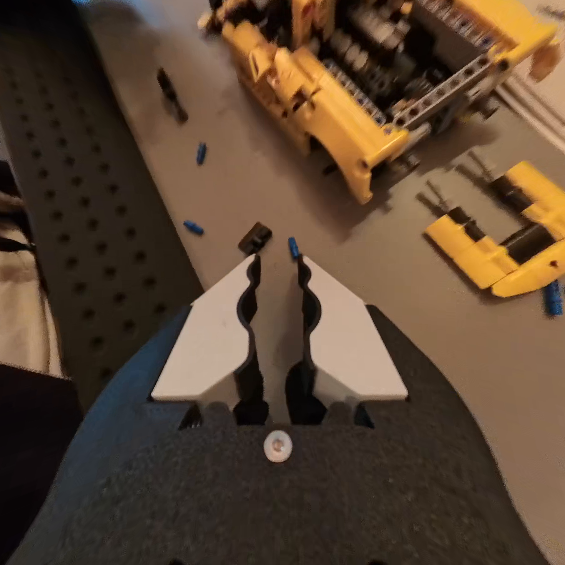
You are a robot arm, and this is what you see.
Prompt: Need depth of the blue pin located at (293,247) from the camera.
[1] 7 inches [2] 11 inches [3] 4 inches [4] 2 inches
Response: 1

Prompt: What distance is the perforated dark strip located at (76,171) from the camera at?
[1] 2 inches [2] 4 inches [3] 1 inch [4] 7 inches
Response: 4

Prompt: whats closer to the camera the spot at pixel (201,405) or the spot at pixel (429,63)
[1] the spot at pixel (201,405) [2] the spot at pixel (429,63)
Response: 1

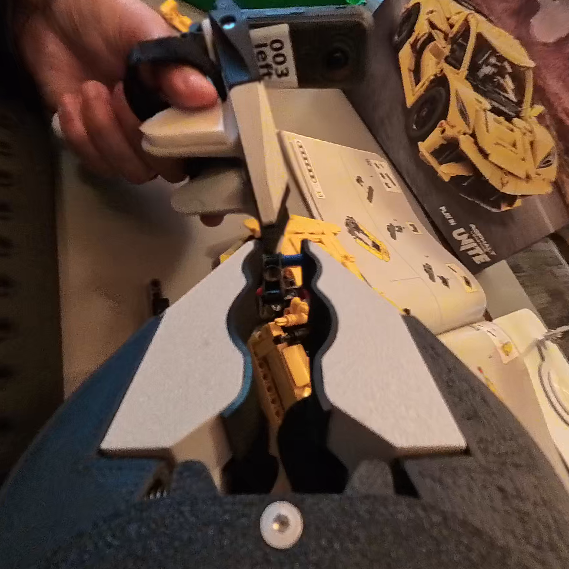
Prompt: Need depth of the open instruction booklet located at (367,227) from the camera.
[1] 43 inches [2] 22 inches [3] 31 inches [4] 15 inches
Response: 4

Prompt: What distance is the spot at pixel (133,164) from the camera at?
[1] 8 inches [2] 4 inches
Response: 1

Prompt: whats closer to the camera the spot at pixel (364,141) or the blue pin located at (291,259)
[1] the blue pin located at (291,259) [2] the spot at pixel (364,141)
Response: 1

